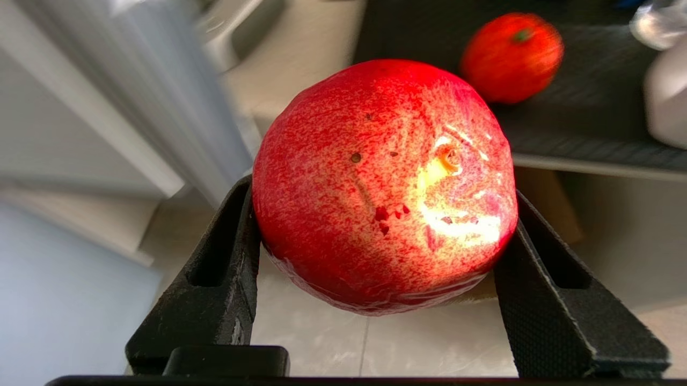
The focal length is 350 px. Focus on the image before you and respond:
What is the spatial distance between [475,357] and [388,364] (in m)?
0.252

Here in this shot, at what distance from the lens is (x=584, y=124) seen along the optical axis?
32.8cm

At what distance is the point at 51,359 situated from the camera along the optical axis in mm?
788

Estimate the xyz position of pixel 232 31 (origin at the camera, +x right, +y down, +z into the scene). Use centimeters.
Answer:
(-12.1, -17.6, 37.7)

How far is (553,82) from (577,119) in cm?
4.7

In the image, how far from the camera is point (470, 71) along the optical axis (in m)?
0.329

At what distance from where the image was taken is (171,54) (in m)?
0.246

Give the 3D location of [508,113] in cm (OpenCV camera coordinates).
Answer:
(16.0, -7.8, 33.6)

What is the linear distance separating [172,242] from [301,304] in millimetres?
544

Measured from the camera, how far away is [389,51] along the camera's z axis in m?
0.380

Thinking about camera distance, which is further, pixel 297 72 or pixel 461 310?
pixel 461 310

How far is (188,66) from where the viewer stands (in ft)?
0.868

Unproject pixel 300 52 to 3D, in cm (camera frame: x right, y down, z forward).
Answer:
(-5.1, -16.5, 40.6)

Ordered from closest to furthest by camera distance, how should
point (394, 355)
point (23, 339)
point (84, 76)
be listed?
point (84, 76) → point (23, 339) → point (394, 355)

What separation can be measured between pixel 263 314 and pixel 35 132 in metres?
0.952

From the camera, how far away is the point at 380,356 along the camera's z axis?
40.66 inches

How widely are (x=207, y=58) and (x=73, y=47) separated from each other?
0.318 ft

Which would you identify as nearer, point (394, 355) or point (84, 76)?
point (84, 76)

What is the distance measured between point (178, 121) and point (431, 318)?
99.9 cm

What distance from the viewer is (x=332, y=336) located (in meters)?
1.068

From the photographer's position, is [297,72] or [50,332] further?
[50,332]

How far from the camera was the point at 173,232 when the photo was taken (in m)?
1.283

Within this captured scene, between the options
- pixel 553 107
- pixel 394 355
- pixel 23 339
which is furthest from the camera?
pixel 394 355
